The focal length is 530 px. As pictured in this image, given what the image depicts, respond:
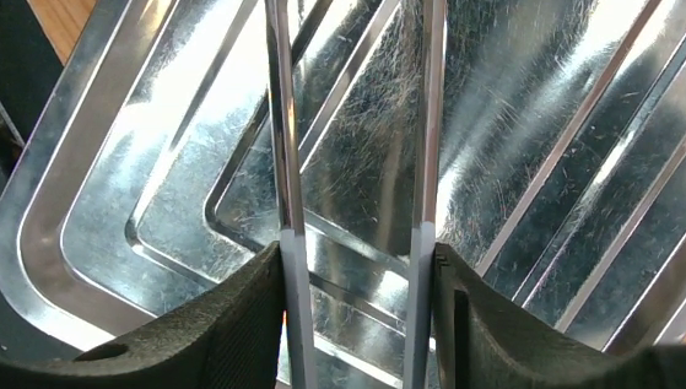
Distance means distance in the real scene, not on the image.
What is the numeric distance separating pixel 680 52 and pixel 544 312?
0.117 meters

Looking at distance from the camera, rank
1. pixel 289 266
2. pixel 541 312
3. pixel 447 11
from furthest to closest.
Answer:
pixel 541 312, pixel 447 11, pixel 289 266

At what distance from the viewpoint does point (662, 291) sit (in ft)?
0.690

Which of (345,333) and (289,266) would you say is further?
(345,333)

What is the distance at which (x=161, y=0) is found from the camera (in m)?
0.193

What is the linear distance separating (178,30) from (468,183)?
0.404ft

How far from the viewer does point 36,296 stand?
0.688ft

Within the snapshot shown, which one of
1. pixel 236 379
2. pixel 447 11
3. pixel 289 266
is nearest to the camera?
pixel 236 379

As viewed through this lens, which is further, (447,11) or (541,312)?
(541,312)

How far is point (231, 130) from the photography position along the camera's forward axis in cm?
20.4

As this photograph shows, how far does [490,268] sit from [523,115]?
0.206 feet

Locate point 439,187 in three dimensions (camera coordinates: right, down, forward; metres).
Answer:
(0.039, -0.003, 0.206)

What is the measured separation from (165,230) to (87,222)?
0.097 ft

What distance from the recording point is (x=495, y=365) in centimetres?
6.9

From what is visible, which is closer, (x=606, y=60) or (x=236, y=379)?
(x=236, y=379)

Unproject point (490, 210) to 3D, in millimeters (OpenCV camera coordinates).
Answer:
(59, 6, 208)

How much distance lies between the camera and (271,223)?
21.1cm

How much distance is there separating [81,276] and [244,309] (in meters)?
0.142

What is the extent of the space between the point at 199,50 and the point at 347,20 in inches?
2.20

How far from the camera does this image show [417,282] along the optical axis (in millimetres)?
144

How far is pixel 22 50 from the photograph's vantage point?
0.217 meters

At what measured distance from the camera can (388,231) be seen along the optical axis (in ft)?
0.690

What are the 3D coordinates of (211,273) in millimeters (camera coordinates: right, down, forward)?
(-52, 31, 215)
